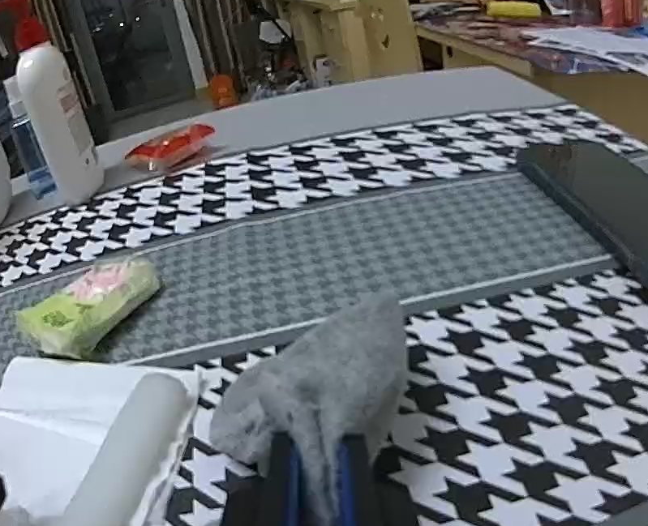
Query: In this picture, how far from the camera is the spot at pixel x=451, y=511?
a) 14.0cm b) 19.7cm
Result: a) 14.0cm
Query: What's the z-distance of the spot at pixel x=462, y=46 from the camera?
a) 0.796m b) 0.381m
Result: a) 0.796m
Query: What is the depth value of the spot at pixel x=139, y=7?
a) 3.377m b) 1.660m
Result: a) 3.377m
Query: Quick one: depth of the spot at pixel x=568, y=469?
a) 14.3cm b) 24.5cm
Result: a) 14.3cm
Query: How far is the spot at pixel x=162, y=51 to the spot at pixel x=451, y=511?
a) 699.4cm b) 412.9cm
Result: b) 412.9cm
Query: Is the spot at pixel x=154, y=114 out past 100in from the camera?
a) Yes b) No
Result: a) Yes
